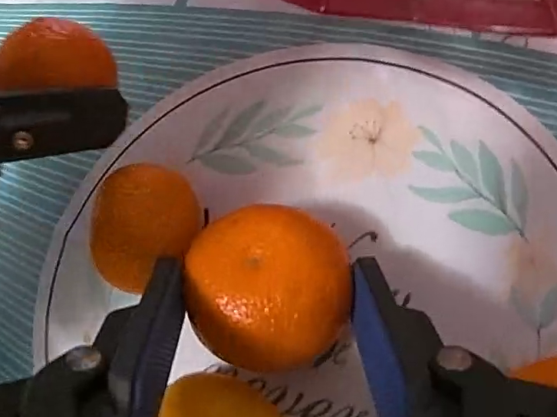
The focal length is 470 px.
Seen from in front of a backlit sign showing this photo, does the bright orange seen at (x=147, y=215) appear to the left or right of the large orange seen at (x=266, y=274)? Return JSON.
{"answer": "left"}

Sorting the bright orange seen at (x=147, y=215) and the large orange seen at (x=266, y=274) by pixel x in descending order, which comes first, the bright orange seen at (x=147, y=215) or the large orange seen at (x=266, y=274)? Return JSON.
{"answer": "the large orange"}

